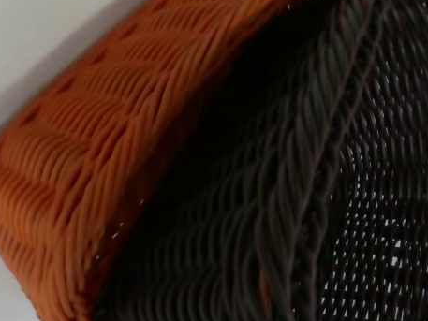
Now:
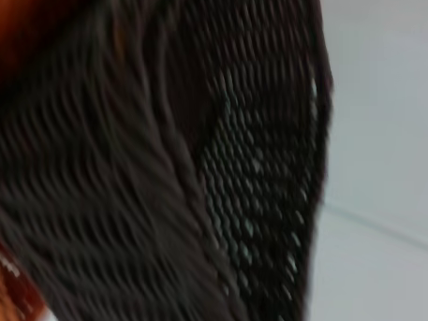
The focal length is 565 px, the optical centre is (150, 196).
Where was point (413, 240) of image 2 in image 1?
out of view
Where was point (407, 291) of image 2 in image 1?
out of view
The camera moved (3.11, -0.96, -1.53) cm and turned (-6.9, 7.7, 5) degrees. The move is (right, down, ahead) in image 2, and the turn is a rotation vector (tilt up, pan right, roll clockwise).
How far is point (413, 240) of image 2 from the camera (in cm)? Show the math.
Match in image 1: out of view, so can't triangulate
Depth by eye ≈ 61.6 cm
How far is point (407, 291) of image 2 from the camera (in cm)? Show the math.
Match in image 1: out of view, so can't triangulate
Depth by eye ≈ 60.0 cm
